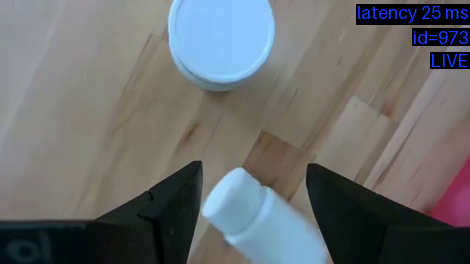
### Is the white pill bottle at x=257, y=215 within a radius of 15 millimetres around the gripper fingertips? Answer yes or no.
no

